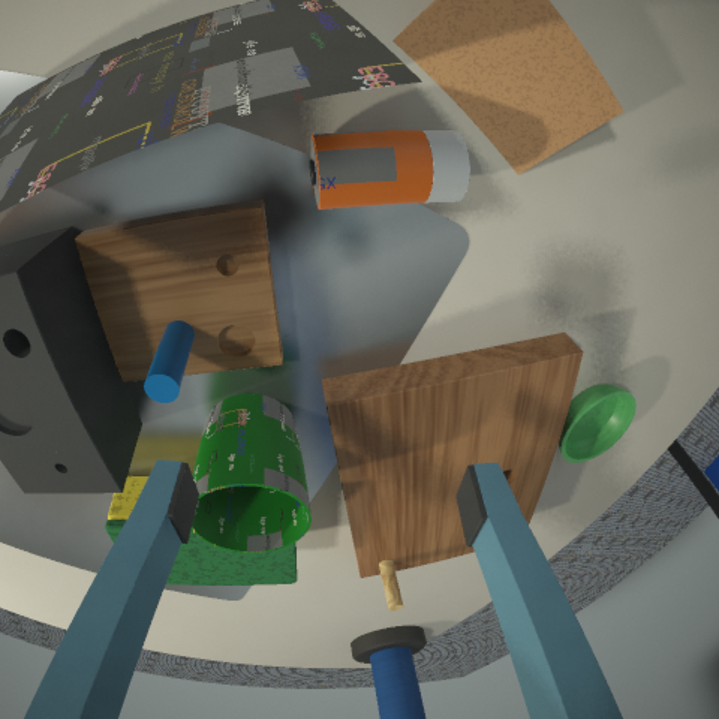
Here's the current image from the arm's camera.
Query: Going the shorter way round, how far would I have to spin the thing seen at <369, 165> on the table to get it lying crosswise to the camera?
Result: 1°
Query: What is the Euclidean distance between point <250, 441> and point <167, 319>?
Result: 0.06 metres
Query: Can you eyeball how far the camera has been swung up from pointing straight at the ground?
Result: 36°
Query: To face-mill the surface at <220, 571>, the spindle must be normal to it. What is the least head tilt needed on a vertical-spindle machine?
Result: 0°
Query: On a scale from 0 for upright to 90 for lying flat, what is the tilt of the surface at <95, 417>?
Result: 0°
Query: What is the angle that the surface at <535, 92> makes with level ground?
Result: 27°
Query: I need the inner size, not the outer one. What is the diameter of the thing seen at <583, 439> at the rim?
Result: 0.05 metres
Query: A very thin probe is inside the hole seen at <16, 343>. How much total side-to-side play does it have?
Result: 0.01 metres
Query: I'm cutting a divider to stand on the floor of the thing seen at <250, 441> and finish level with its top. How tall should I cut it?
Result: 0.05 metres
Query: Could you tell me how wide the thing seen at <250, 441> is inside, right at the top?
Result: 0.05 metres
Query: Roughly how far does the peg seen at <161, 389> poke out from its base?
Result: 0.04 metres
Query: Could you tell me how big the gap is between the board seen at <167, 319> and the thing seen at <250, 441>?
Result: 0.02 metres
